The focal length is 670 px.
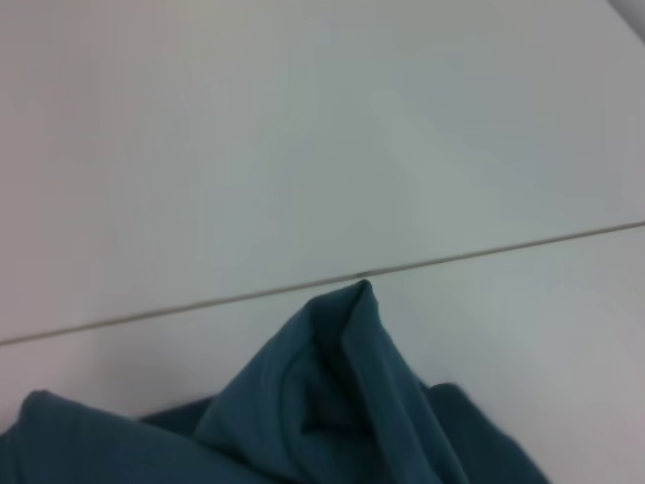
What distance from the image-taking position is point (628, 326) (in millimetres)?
475

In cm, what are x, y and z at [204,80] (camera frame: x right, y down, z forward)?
(-8.5, -11.7, 49.0)

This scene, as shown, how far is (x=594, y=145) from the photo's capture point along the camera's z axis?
59.2 cm

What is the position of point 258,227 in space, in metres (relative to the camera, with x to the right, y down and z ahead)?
(-0.041, -0.009, 0.426)

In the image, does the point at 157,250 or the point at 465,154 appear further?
the point at 465,154

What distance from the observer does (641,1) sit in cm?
73.9

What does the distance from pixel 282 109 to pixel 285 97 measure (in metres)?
0.01

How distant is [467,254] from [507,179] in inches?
3.71

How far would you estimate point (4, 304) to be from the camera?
1.135 feet

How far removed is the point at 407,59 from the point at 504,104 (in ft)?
0.30

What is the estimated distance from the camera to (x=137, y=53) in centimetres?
48.4

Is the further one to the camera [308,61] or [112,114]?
[308,61]

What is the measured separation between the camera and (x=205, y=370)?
35.8 cm

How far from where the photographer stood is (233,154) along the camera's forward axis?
17.93 inches

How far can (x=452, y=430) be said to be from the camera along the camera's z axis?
0.37 m

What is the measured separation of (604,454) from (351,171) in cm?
24.1

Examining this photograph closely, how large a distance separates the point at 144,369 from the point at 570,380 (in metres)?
0.26

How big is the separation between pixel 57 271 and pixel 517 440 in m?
0.28

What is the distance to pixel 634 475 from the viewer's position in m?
0.40

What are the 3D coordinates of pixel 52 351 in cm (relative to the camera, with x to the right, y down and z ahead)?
(-13.5, 5.5, 33.9)

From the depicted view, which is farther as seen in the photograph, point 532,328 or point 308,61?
point 308,61
